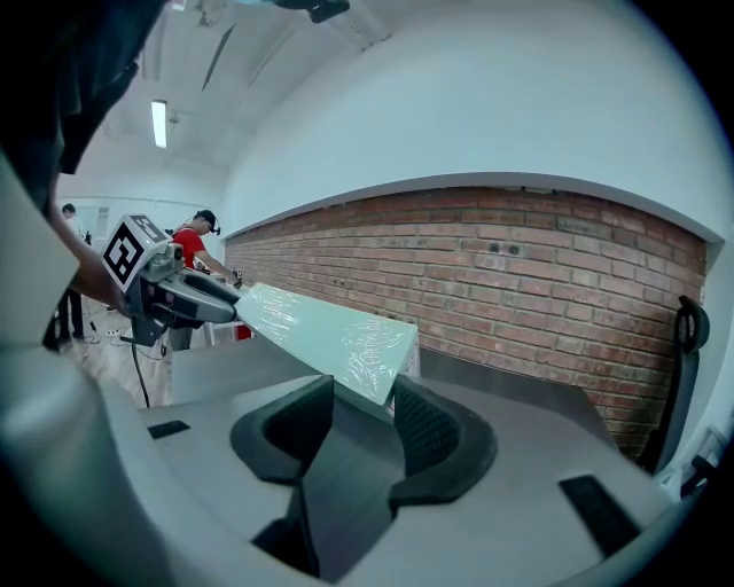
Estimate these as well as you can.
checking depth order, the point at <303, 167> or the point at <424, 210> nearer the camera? the point at <424, 210>
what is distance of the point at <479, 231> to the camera roughly 22.1 inches
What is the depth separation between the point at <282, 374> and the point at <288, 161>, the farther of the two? roughly 27.5 inches
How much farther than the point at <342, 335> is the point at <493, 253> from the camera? roughly 16.5 inches
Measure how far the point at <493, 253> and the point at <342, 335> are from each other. roughly 26.2 inches
